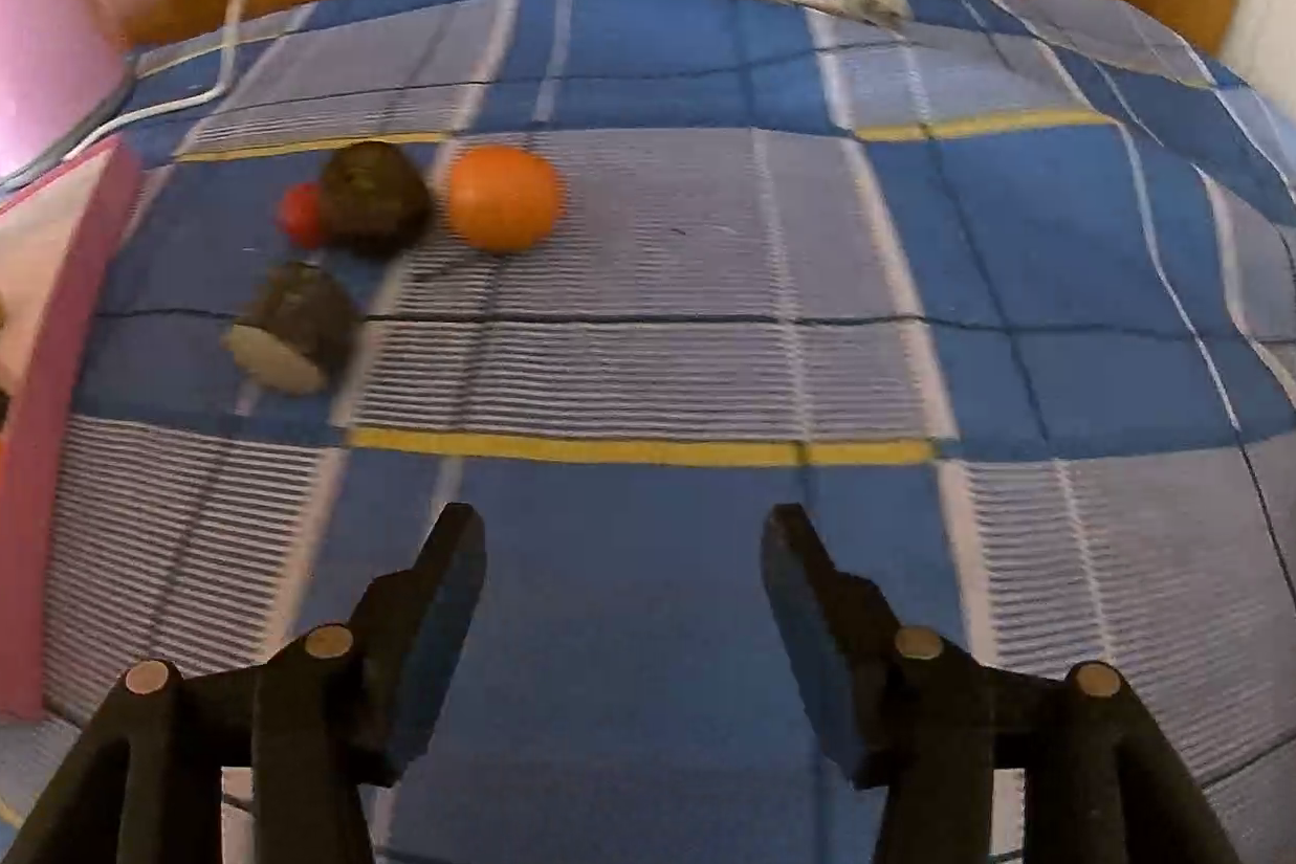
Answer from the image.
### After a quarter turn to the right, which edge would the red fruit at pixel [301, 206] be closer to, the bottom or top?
top

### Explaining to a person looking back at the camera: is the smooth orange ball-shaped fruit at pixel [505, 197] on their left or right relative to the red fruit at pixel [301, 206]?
left

